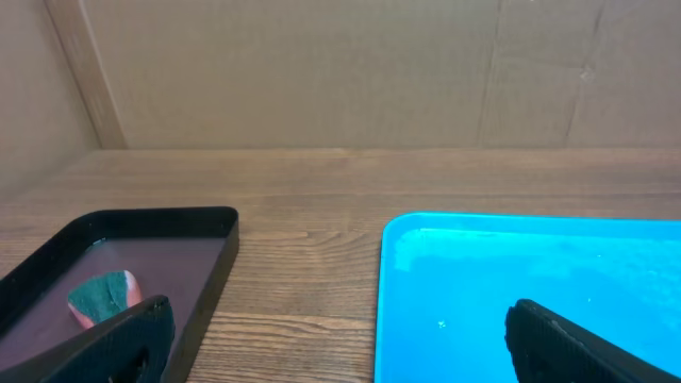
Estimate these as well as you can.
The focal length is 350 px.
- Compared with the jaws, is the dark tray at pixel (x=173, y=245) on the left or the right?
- left
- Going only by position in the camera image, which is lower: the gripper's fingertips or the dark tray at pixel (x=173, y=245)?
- the gripper's fingertips
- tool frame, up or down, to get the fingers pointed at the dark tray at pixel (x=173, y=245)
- down
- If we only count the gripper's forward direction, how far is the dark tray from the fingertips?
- 25.3 centimetres
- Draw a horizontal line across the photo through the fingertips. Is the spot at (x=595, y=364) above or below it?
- below
